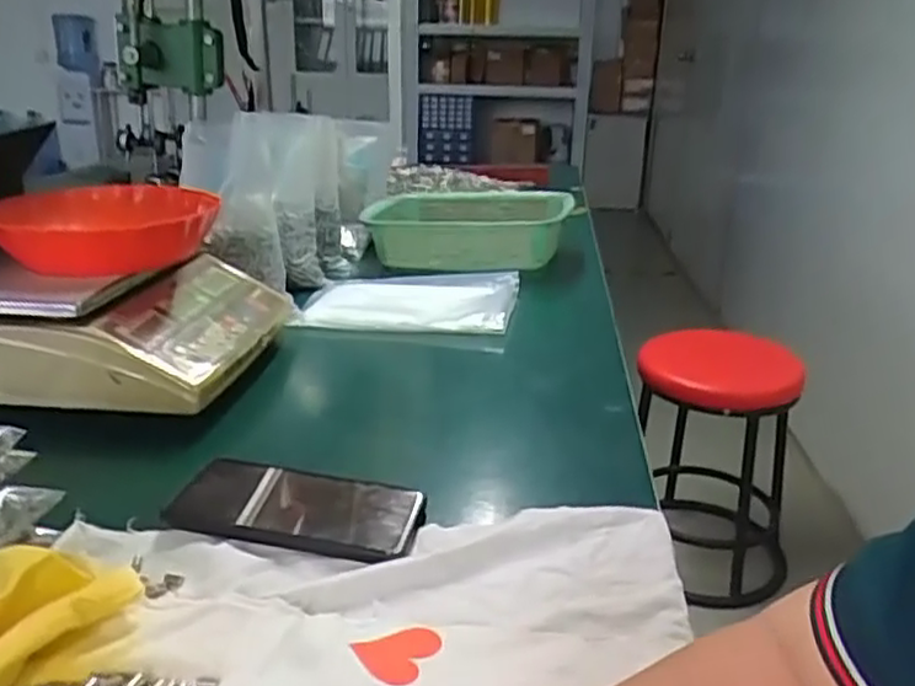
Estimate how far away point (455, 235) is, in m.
1.158
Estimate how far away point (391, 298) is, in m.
0.970
